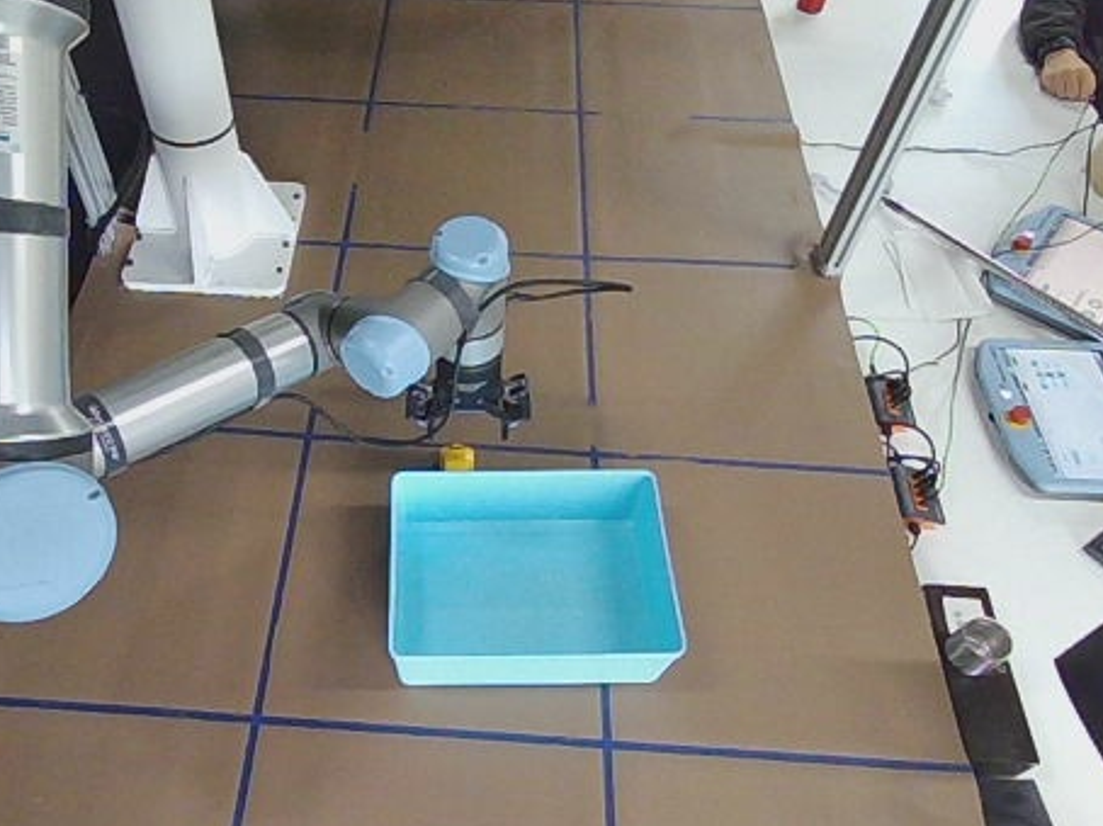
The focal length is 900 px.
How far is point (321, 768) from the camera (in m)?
0.992
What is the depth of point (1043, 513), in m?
1.304
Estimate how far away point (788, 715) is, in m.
1.027
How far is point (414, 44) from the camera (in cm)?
184.1
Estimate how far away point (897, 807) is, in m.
0.967
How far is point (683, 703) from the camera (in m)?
1.035
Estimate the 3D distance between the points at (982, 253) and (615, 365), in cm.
77.8
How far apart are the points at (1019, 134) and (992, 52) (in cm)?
30.1
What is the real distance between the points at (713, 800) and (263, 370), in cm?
66.1
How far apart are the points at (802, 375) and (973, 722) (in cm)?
51.6
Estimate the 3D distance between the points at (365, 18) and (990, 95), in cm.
134.0
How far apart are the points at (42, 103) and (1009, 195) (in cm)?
180.2
